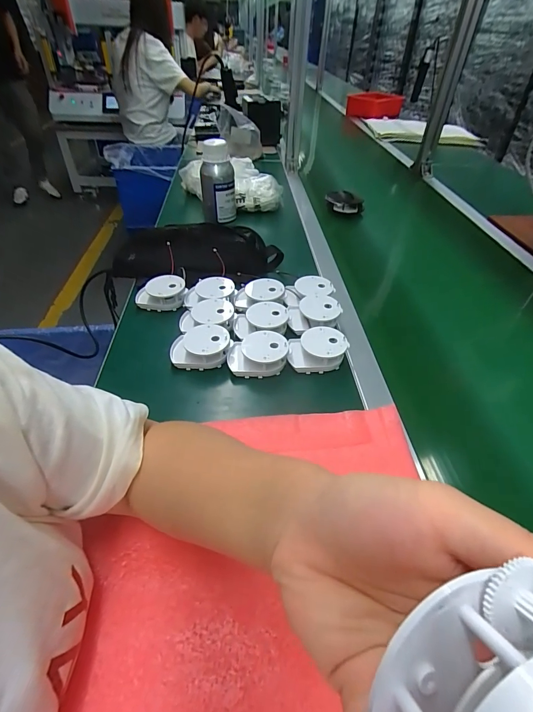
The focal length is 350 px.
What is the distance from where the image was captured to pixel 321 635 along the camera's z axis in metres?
0.129

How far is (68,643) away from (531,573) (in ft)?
0.874

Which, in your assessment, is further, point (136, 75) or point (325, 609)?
point (136, 75)

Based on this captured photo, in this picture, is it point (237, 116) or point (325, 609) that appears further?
point (237, 116)

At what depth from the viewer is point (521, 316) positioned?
0.846 meters

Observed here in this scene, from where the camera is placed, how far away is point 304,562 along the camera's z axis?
0.142 metres

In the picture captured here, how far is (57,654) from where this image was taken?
0.211 m

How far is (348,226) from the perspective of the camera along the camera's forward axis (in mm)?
945

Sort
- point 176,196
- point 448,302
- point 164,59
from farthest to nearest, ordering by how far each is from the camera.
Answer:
1. point 164,59
2. point 176,196
3. point 448,302

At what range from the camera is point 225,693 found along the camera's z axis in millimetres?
246

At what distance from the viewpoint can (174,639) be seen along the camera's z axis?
0.878 feet

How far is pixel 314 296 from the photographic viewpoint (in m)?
0.576

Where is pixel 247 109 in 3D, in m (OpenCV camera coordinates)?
(-0.076, -1.007, 1.447)

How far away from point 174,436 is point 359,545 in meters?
0.194

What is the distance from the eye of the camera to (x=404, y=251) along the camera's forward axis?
91.4cm

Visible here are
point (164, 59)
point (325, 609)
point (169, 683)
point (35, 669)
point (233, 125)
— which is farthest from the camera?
point (164, 59)

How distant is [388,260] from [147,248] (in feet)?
2.023

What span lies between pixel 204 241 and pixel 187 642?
58.4 centimetres

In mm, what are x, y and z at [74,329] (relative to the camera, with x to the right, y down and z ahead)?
(-437, -60, 805)

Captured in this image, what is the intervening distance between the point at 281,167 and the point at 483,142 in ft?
3.230

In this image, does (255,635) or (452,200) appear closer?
(255,635)

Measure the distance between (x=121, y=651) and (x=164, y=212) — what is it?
104.1cm

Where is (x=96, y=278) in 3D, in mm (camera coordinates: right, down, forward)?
(-330, -150, 686)
